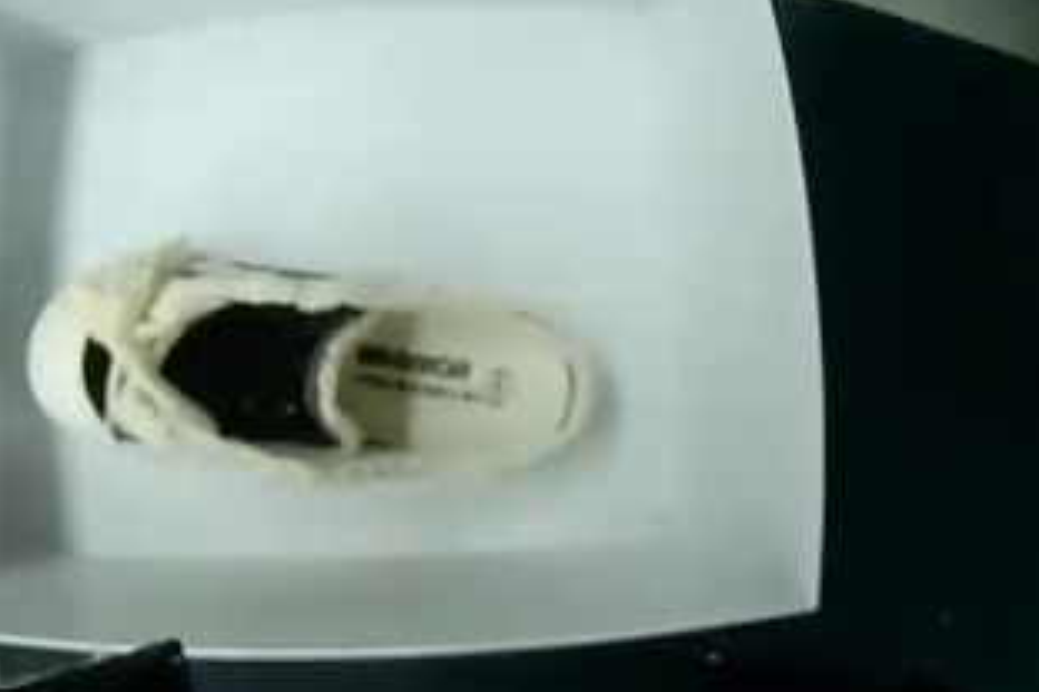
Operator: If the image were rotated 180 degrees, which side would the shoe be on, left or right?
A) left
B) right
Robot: B
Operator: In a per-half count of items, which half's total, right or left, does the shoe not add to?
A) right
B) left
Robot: A
